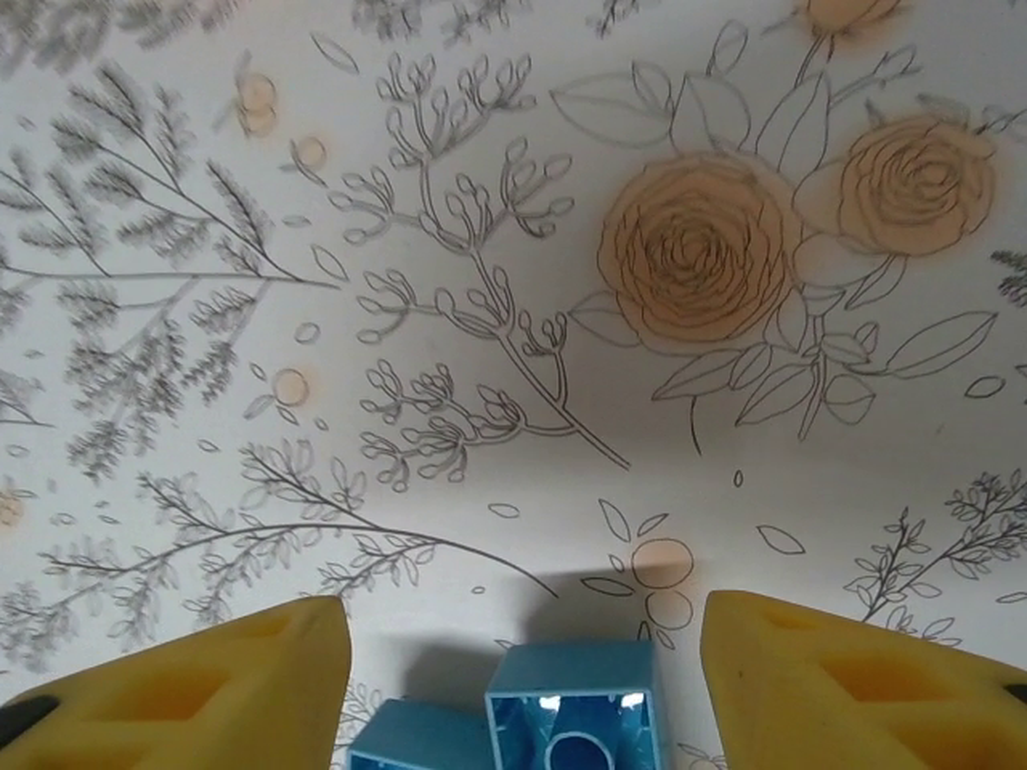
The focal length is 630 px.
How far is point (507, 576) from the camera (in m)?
0.140
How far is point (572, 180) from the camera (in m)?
0.131
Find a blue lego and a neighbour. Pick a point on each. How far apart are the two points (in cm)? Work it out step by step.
Blue lego: pixel (570, 713), depth ≈ 12.2 cm
Neighbour: pixel (403, 743), depth ≈ 12.7 cm
Gap across the image ≈ 3.5 cm
Depth gap = 12.7 − 12.2 = 0.5 cm
Total distance = √(gap across the image² + depth gap²) = √(3.5² + 0.5²) = 3.5 cm
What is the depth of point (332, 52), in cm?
14.2
